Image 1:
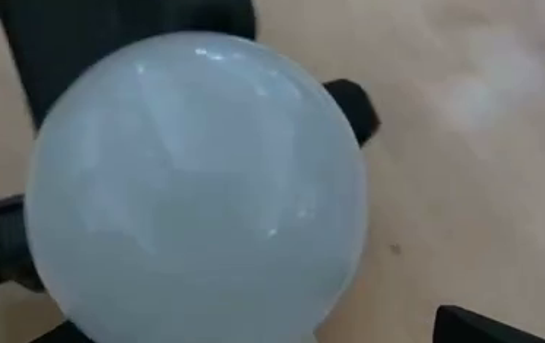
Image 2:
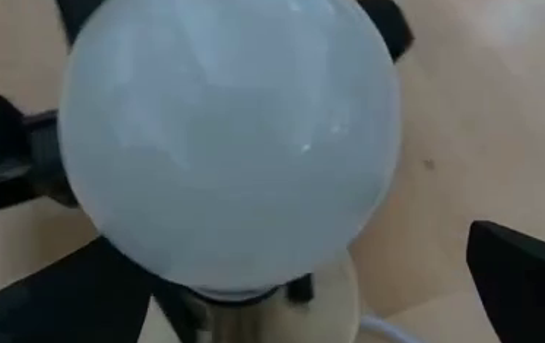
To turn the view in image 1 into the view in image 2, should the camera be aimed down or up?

down

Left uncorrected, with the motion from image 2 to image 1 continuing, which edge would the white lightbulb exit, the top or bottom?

bottom

